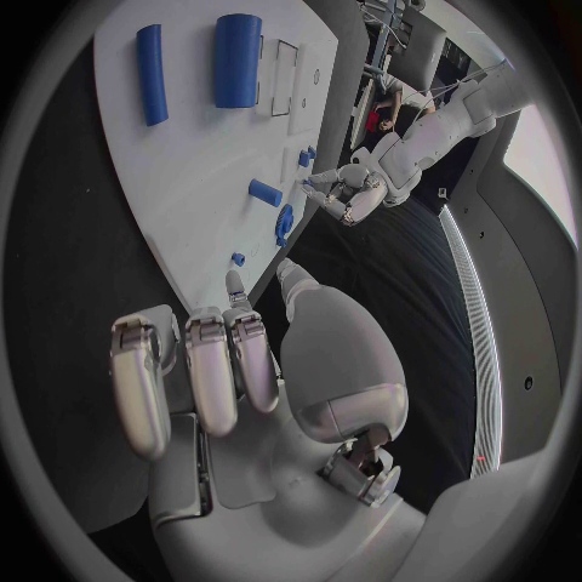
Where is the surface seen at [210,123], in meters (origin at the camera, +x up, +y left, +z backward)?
(0.111, 0.063, -0.100)

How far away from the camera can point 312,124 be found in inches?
10.03

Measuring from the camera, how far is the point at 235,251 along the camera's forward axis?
20.4cm

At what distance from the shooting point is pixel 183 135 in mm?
86

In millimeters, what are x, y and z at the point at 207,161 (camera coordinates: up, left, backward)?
(91, 69, -119)

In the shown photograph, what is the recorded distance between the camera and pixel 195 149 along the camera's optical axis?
0.335 feet

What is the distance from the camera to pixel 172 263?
0.378 feet

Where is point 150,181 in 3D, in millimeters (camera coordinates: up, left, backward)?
(60, 93, -81)

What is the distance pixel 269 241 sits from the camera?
32.1cm

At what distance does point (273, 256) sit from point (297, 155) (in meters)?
0.183

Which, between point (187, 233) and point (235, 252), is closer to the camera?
point (187, 233)

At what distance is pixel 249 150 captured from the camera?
0.519 ft

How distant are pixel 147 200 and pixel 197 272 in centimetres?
7.3

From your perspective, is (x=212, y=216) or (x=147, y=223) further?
(x=212, y=216)

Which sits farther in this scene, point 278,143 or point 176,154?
point 278,143

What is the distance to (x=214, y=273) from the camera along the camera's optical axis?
17.5 cm

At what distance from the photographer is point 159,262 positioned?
0.109 metres

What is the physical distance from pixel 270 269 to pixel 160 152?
1.230 feet

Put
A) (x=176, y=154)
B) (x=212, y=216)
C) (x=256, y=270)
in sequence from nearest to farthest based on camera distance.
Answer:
(x=176, y=154), (x=212, y=216), (x=256, y=270)

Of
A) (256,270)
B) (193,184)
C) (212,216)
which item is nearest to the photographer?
(193,184)

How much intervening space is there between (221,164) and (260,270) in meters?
0.212

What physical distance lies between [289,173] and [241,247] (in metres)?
0.145
